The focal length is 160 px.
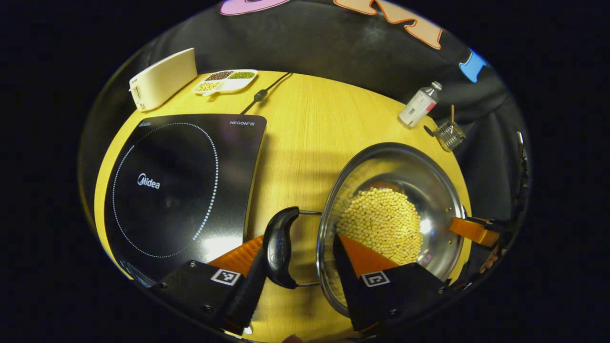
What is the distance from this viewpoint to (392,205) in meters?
0.195

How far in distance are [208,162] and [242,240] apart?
99 mm

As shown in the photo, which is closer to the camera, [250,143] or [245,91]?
[250,143]

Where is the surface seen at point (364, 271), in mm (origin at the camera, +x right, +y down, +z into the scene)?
(40, 74, 76)

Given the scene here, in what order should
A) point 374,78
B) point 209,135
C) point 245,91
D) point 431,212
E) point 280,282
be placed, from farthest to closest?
point 374,78 → point 245,91 → point 431,212 → point 209,135 → point 280,282

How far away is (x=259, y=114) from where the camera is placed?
246mm

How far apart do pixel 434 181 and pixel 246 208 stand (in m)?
0.258

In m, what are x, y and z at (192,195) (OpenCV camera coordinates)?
(-0.114, 0.024, 0.123)

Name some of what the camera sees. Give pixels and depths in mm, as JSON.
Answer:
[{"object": "induction cooktop", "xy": [181, 183], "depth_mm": 124}, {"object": "table", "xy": [305, 124], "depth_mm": 253}, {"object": "pot", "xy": [393, 219], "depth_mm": 186}]

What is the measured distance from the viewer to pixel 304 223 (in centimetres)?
17.8

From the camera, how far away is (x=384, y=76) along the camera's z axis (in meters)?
0.325

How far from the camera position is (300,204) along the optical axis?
0.610ft

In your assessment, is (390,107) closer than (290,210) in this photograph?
No

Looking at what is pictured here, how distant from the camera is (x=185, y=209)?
115 mm

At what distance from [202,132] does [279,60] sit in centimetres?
36.1

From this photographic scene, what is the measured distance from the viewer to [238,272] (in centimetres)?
7.2

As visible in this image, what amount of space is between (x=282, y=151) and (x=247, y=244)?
150mm

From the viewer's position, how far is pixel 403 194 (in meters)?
0.204
